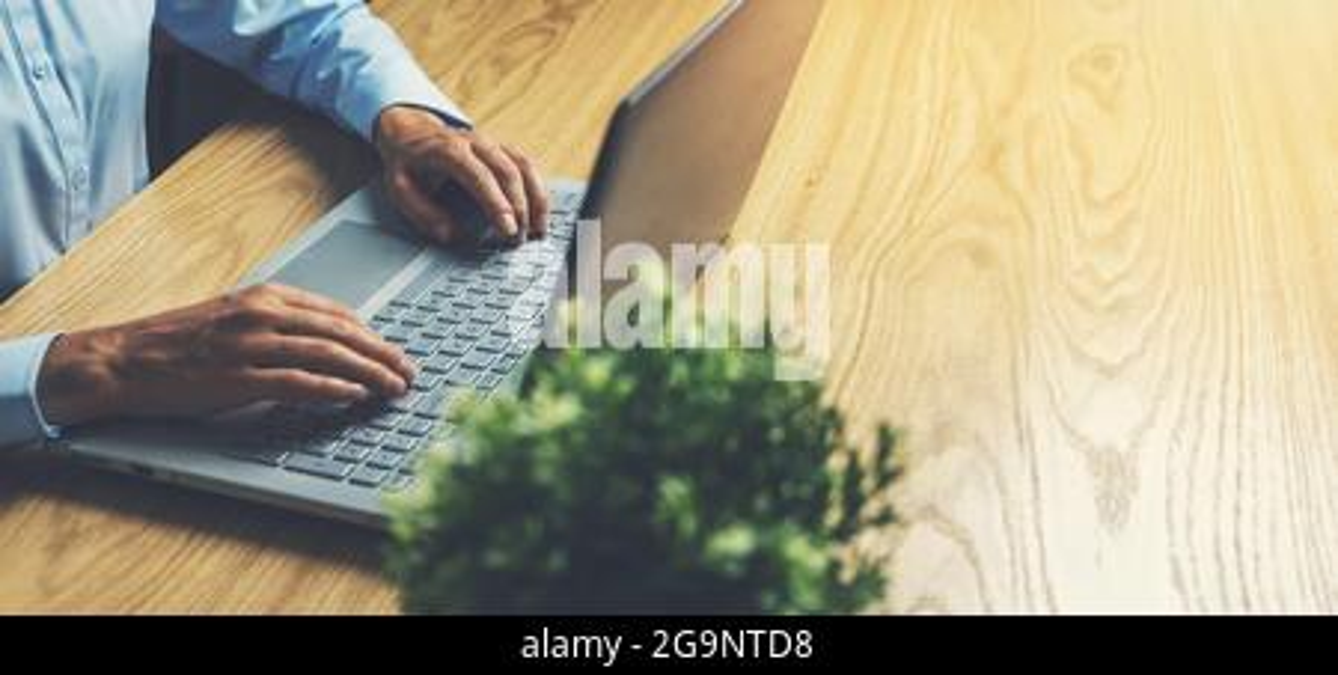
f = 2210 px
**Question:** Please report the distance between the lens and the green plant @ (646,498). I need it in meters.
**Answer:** 0.930

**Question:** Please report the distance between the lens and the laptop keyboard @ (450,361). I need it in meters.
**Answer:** 1.301

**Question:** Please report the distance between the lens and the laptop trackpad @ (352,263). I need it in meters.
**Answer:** 1.418

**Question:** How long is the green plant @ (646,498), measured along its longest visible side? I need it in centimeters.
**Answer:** 21.2

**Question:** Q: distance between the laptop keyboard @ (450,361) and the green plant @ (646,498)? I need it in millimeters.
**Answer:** 393

